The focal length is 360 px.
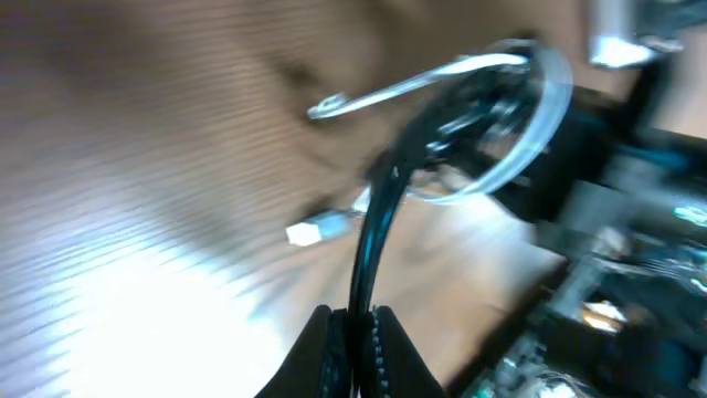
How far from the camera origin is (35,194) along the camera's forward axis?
5.95 inches

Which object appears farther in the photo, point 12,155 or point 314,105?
point 314,105

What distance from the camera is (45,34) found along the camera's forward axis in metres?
0.147

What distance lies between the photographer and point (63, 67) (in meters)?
0.152

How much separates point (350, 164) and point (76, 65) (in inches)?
6.21

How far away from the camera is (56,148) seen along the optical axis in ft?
0.503

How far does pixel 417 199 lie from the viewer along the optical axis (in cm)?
30.1

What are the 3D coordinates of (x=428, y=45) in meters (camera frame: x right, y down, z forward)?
(0.058, -0.124, 0.288)

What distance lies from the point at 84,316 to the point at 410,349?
6.74 inches

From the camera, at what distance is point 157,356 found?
189 mm

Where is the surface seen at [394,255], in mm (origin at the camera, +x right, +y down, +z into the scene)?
(32, 46, 293)

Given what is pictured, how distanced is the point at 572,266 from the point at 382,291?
0.339 meters

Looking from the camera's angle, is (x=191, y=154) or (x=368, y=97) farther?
(x=368, y=97)

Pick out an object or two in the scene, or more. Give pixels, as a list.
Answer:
- black cable (370, 227)

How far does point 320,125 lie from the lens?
235 mm

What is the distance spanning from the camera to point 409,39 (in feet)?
0.899

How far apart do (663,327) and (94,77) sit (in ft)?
1.626

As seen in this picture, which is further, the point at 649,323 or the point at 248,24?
the point at 649,323
